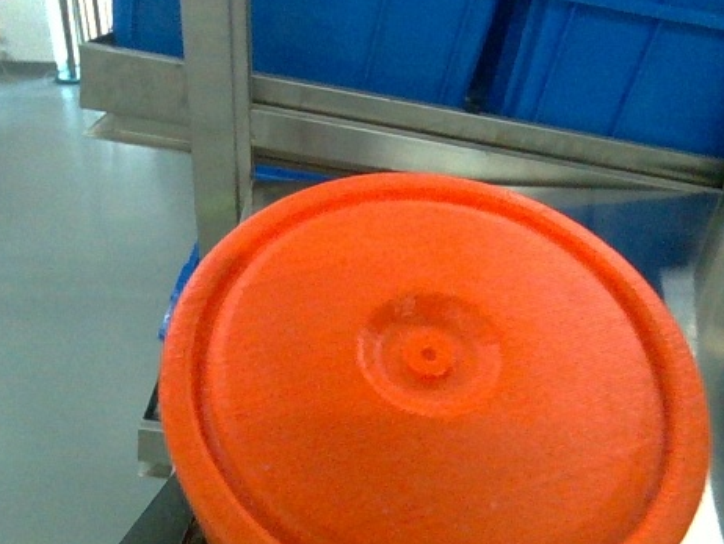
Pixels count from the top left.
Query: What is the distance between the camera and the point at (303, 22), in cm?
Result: Roughly 77.1cm from the viewpoint.
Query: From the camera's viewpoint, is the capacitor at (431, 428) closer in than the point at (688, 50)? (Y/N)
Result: Y.
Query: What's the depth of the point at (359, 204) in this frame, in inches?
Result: Depth: 2.7in.
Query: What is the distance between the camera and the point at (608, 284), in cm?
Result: The depth is 6.8cm.
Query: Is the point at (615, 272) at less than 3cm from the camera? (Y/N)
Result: N.
